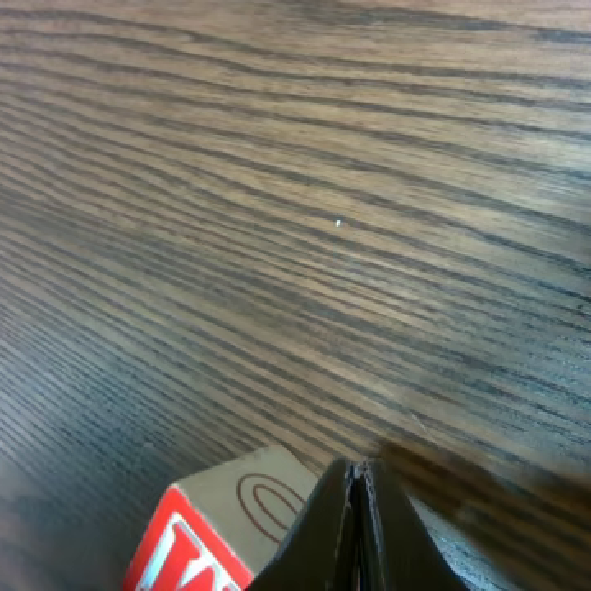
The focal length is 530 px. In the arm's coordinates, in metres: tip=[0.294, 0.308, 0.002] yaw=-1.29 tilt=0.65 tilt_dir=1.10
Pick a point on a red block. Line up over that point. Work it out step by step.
Red block: pixel (204, 542)
Where the gripper would land: (384, 468)
Offset right in the image ≈ -0.019 m
Offset up in the image ≈ -0.007 m
Image right, in the arm's axes = (cos(yaw), sin(yaw)) = (cos(-1.29), sin(-1.29)) = (0.277, -0.961)
Image up, in the arm's axes = (-sin(yaw), cos(yaw)) = (0.961, 0.277)
Move = offset right · image right + offset up · image up = -0.019 · (0.277, -0.961) + (-0.007) · (0.961, 0.277) = (-0.012, 0.016) m
Goal = tip + move = (0.294, 0.308) + (-0.012, 0.016) = (0.282, 0.324) m
Length of the move = √((-0.012)² + 0.016²) = 0.02000 m
Lined up before moving (within 0.02 m)? 0.02000 ≥ 0.02, so no
